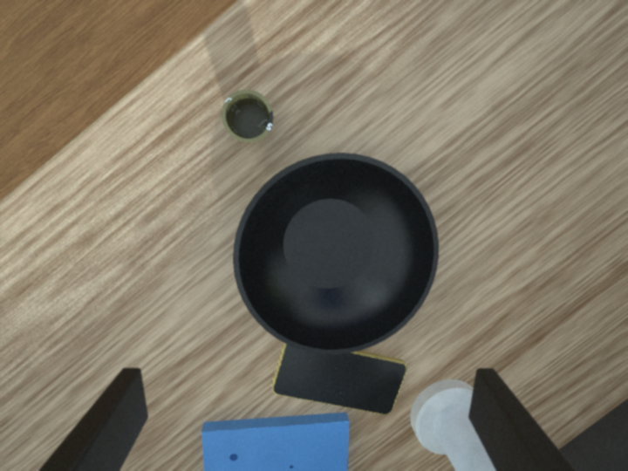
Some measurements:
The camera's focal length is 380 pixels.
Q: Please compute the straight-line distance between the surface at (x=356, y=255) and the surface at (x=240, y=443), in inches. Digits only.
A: 10
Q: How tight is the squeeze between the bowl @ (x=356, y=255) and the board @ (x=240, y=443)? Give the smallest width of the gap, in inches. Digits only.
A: 5
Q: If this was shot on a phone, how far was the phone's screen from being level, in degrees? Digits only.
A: 14
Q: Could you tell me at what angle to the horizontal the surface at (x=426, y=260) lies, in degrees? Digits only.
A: 82
